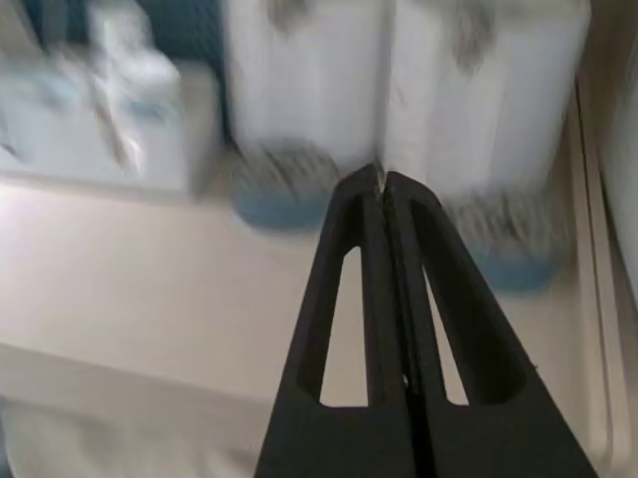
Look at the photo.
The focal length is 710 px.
<question>How much distance separates the camera from the spot at pixel (x=112, y=169)? No need to be exact.</question>
<answer>33 in.</answer>
<question>What's the camera's distance to the spot at pixel (x=575, y=256)? No need to be exact.</question>
<answer>30 in.</answer>
<question>What's the distance from my viewpoint to the spot at pixel (x=33, y=28)? No need to be exact.</question>
<answer>36 in.</answer>
<question>Find out if the spot at pixel (x=262, y=205) is farther than 14 in from the camera
Write 1 for yes and 0 for no.</question>
<answer>1</answer>
<question>Say whether the spot at pixel (x=233, y=11) is located less than 40 in from the camera that shot this. Write 1 for yes and 0 for no.</question>
<answer>1</answer>
<question>What's the camera depth reading for the spot at pixel (x=204, y=315)? No need to be exact.</question>
<answer>27 in.</answer>
